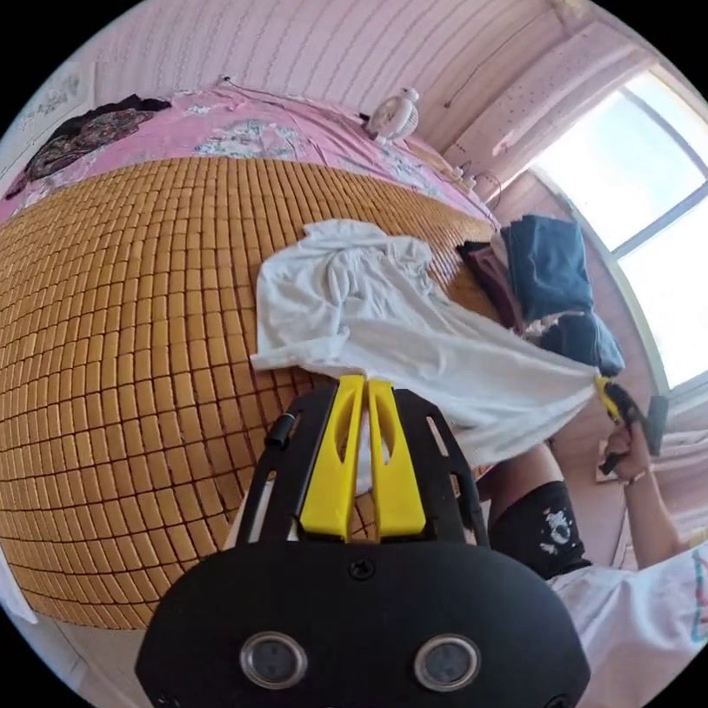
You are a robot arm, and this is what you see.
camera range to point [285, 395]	27.5 cm.
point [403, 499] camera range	6.2 cm.
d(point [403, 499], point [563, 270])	70.0 cm.
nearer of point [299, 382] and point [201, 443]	Point [201, 443].
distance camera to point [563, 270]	45.9 cm.
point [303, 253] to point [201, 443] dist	29.8 cm.
